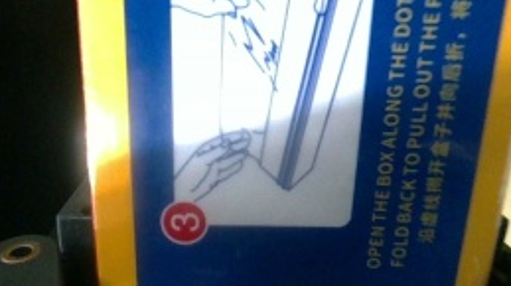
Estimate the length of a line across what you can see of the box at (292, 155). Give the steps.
Real size ~ 6.2 cm
Endpoints: (89, 155), (508, 155)
Size in the image = 508 - 89 = 419 px
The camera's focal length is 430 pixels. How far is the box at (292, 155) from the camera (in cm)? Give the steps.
Distance = focal length * real size / size in the image = 430 * 6.2 / 419 = 6.4 cm
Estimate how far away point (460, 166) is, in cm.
6.3
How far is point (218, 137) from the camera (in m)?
0.064
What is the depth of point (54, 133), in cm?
85.9
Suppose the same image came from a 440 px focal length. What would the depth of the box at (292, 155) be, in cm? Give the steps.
Distance = focal length * real size / size in the image = 440 * 6.2 / 419 = 6.5 cm
